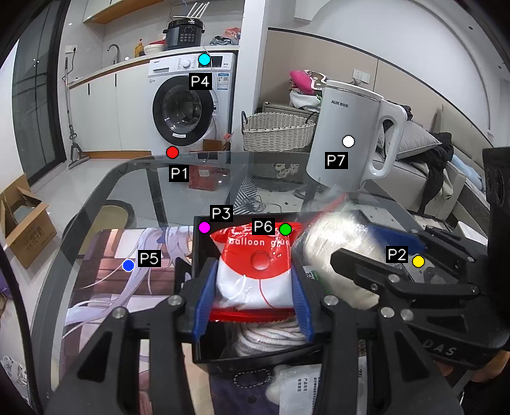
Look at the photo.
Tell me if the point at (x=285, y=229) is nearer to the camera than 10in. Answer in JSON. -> {"value": true}
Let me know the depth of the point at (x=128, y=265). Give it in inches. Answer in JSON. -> {"value_in": 7.5}
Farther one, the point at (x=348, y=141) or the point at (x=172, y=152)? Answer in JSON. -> {"value": "point at (x=172, y=152)"}
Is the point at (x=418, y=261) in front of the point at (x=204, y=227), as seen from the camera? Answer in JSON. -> {"value": false}
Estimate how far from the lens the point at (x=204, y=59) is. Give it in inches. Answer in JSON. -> {"value_in": 35.7}
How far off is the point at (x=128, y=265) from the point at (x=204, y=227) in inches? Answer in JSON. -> {"value_in": 4.7}
